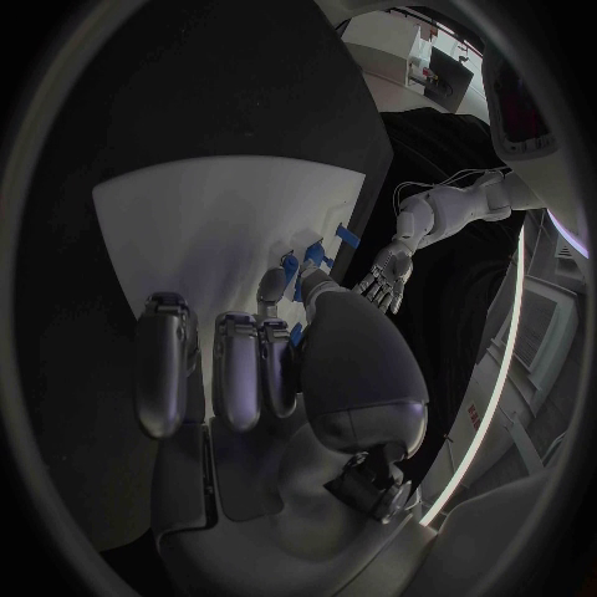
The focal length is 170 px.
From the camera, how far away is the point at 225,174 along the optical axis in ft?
0.263

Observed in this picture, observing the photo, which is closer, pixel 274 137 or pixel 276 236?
pixel 274 137

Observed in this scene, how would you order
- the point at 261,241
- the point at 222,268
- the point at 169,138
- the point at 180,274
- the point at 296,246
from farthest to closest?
the point at 296,246 → the point at 261,241 → the point at 222,268 → the point at 180,274 → the point at 169,138

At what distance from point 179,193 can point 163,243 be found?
0.071ft

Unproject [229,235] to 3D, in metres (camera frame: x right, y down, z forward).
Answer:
(-0.043, -0.034, 0.106)

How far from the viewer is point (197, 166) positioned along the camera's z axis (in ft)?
0.211

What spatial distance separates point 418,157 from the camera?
2.780 feet

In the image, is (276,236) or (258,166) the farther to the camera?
(276,236)

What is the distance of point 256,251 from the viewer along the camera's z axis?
0.140m

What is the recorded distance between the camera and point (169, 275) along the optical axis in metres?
0.080

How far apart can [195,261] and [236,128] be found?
6.7cm

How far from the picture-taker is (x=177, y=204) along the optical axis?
6.6 centimetres

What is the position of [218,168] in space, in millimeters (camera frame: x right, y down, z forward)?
(-40, -56, 75)

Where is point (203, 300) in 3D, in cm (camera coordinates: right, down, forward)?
(-6.6, 0.1, 11.2)

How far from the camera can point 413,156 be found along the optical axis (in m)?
0.862

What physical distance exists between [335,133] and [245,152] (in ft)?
0.401

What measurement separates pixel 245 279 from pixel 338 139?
0.163 meters

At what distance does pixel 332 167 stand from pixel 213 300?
0.578 feet

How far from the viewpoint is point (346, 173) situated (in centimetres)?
21.8

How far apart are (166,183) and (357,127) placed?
242 mm

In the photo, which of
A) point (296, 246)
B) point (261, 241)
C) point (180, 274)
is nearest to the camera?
point (180, 274)

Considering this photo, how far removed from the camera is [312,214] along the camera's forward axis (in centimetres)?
19.2
